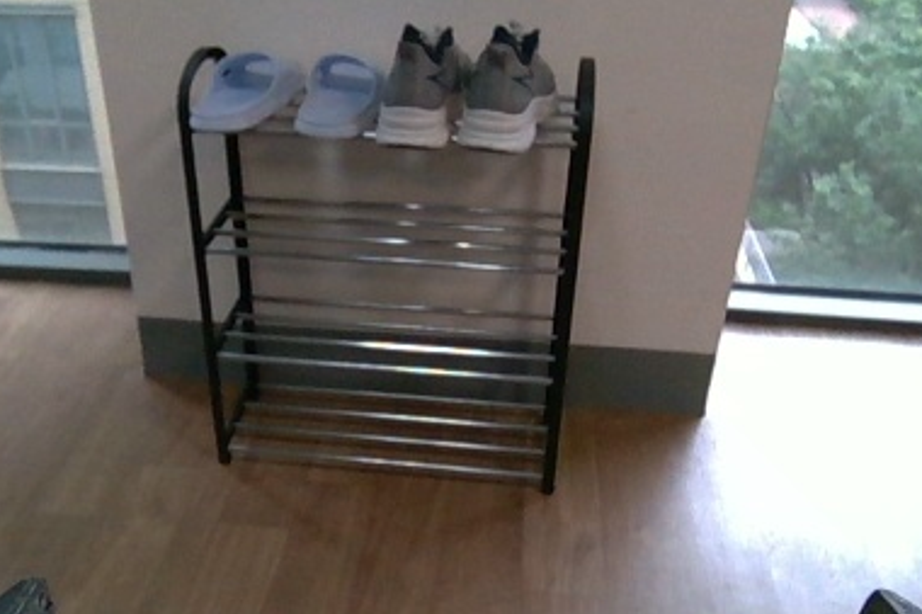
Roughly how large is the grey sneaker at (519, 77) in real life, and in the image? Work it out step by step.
Actual size ≈ 14.3 cm
Opposite edges: (485, 146), (538, 40)
Size in pixels = √((538 − 485)² + (146 − 40)²) = 119 px
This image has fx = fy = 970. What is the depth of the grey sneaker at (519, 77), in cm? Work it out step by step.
Distance from the camera = focal length × actual size ÷ size in pixels = 970 × 14.3 ÷ 119 = 116.6 cm
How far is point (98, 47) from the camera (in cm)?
136.9
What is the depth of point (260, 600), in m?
1.247
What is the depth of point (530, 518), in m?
1.378
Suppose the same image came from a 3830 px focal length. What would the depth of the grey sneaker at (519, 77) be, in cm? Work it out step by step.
Distance from the camera = focal length × actual size ÷ size in pixels = 3830 × 14.3 ÷ 119 = 460.2 cm
